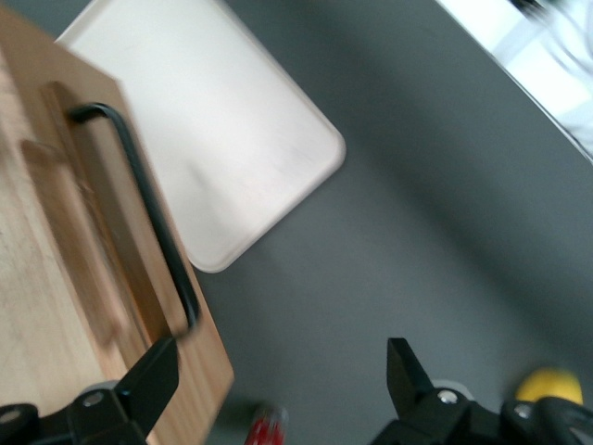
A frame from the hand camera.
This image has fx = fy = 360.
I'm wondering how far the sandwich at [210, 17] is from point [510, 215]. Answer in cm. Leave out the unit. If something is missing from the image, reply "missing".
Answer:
missing
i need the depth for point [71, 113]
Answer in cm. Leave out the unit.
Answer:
21.0
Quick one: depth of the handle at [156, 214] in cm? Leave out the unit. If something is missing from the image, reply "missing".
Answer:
21.8
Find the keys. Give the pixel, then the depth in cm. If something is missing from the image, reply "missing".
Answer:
missing
